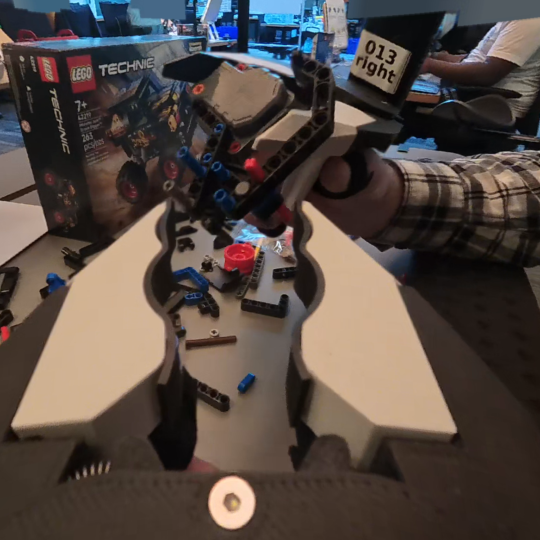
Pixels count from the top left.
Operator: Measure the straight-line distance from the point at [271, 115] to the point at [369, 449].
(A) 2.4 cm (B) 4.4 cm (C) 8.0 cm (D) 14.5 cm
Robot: D
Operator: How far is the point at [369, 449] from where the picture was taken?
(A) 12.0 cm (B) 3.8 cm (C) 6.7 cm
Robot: C
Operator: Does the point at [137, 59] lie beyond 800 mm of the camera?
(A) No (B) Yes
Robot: A
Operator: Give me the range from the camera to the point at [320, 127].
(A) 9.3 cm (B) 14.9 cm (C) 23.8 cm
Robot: B
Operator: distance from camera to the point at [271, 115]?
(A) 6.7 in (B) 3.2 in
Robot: A
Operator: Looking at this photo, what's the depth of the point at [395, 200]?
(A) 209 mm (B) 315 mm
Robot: B
